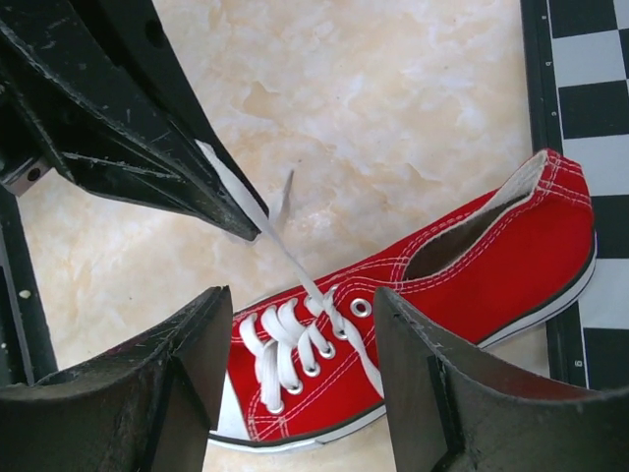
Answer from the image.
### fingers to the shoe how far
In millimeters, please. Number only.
96

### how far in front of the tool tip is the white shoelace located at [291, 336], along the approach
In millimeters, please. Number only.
22

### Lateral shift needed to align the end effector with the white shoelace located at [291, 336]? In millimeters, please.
6 left

